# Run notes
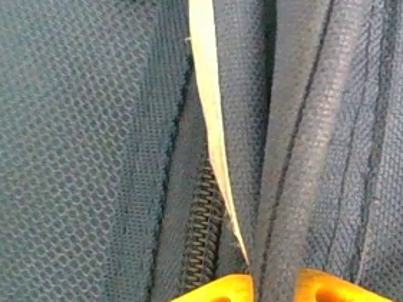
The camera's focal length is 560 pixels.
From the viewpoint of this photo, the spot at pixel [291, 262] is 7.8 cm away.
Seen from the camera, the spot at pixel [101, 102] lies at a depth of 11.9 cm.
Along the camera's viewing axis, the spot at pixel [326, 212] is 9.9 cm out.
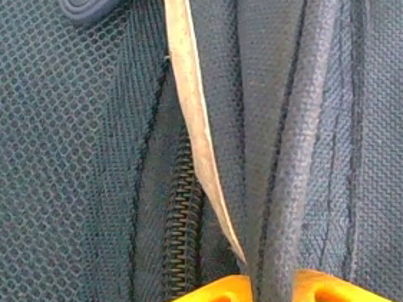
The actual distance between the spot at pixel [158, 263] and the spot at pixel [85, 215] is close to 1.9 cm.
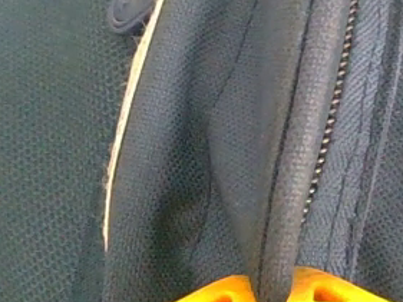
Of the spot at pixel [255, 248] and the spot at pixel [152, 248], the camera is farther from the spot at pixel [152, 248].
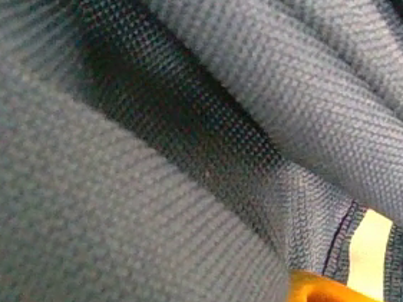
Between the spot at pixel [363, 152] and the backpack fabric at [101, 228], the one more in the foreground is the backpack fabric at [101, 228].
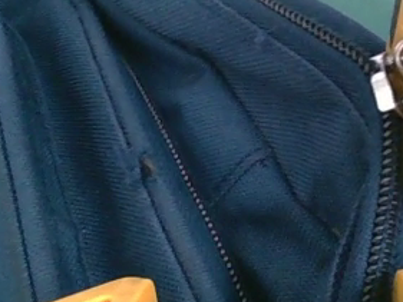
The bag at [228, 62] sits 13.7 cm from the camera.
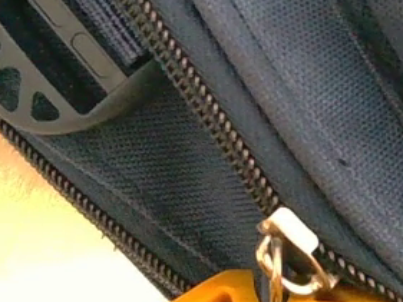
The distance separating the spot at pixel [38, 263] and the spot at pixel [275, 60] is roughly 9.1 cm.
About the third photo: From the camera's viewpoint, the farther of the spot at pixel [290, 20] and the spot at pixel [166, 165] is the spot at pixel [166, 165].
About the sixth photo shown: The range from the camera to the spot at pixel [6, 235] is 14.1 cm.
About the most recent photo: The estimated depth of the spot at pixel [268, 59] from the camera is 7.6 cm.
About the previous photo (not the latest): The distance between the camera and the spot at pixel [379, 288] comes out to 9.1 cm.
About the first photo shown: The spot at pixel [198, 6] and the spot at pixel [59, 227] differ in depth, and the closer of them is the spot at pixel [198, 6].
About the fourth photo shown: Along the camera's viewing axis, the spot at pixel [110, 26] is 6.7 cm out.
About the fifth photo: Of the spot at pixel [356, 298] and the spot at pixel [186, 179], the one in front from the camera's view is the spot at pixel [356, 298].
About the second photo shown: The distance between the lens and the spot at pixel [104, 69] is 11.8 cm.
